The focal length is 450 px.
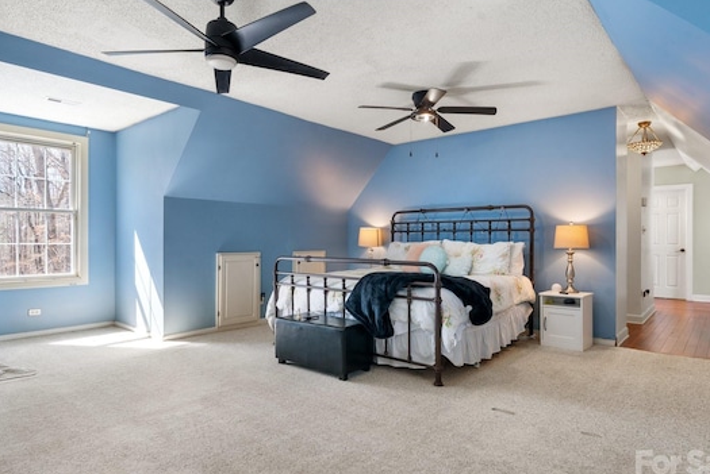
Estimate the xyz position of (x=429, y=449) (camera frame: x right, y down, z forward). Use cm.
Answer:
(41, 117, 245)

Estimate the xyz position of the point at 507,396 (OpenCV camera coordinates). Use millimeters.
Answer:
(1107, 1162, 3266)

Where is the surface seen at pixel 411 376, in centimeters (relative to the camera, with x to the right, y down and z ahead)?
(47, 116, 373)

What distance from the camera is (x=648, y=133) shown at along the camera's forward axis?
585 centimetres

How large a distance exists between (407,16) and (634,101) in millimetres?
3097

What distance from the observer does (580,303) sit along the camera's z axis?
4623 millimetres

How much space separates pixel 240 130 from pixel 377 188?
2.65 m

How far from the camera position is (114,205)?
5857 mm

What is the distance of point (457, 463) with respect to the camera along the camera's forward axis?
229 cm

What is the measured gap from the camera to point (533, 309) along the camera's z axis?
5.29m

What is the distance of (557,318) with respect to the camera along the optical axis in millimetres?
4753

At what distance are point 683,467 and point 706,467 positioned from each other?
11 cm

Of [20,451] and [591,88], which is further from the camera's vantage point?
[591,88]

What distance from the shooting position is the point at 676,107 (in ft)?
12.0

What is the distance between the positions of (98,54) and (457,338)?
3.68 m

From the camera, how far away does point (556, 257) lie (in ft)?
17.4

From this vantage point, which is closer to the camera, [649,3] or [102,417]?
[649,3]

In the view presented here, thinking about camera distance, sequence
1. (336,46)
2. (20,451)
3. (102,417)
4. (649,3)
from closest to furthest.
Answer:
(649,3)
(20,451)
(102,417)
(336,46)

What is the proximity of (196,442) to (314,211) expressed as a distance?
15.3 ft

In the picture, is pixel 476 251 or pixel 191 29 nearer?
pixel 191 29

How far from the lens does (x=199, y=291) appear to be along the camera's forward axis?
5.42 m

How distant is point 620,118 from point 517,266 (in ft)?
6.48

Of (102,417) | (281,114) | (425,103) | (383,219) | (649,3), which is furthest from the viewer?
(383,219)
